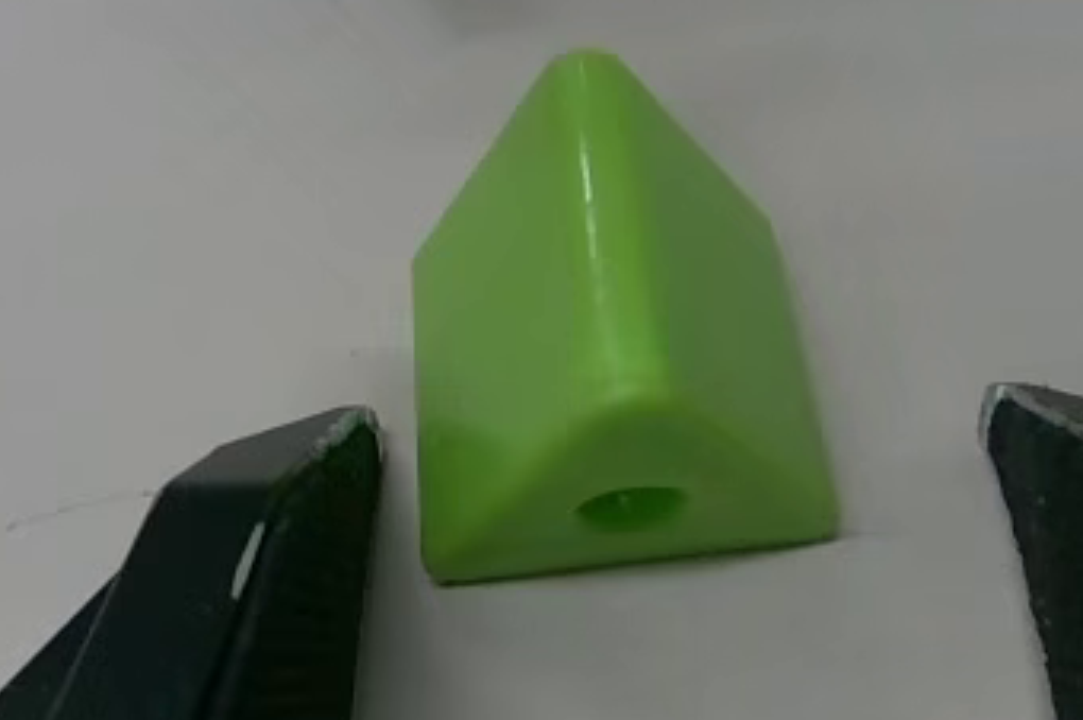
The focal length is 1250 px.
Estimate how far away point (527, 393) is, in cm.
8.7
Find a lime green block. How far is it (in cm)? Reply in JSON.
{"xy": [619, 345], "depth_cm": 8.1}
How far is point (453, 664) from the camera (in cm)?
9.5
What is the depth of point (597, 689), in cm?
9.3
